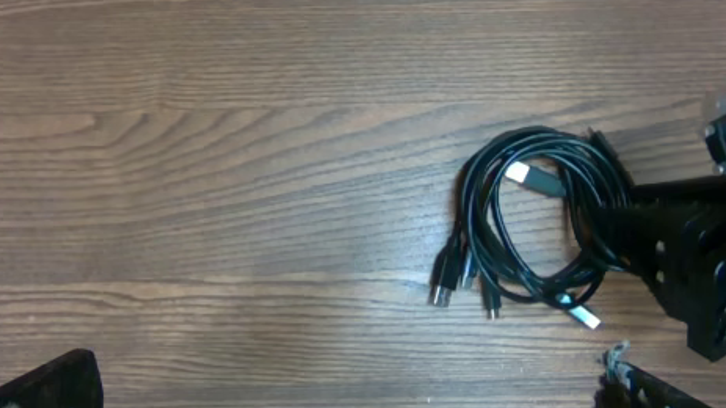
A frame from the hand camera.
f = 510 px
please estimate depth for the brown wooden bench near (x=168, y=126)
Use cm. I'd estimate 36.8 cm.
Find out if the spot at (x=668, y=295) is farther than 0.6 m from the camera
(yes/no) No.
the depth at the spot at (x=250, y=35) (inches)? Depth: 15.0 in.
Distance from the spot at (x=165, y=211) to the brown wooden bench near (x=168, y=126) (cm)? About 6.3 cm, straight-line.
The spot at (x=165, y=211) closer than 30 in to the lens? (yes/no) Yes.
